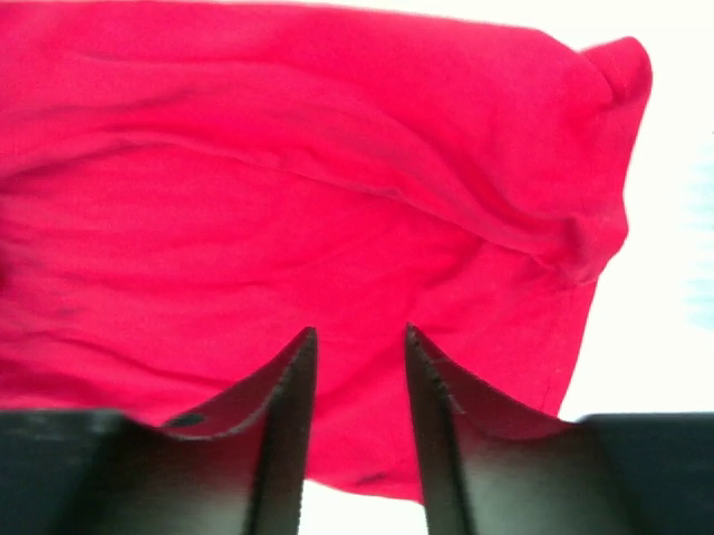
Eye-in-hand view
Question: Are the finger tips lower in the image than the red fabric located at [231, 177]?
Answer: yes

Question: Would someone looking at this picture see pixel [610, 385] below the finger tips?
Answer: yes

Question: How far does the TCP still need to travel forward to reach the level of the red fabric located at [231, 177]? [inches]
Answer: 4.9

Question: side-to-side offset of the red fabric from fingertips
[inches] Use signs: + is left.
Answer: 3.0

